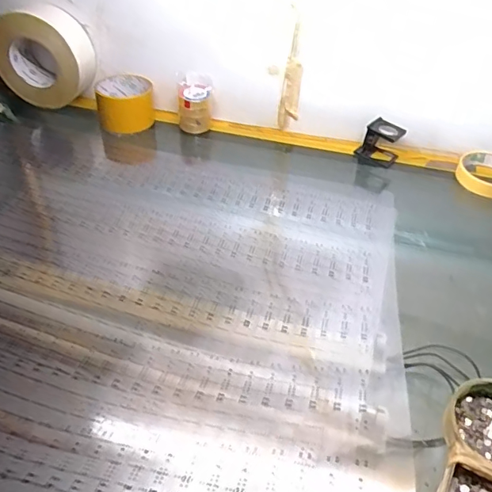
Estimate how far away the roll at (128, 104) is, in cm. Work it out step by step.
Edges: (124, 73), (124, 134)
Real size ~ 9.1 cm
Size in the image = 134 - 73 = 61 px
Focal length ~ 480 px
Distance = focal length * real size / size in the image = 480 * 9.1 / 61 = 71.6 cm
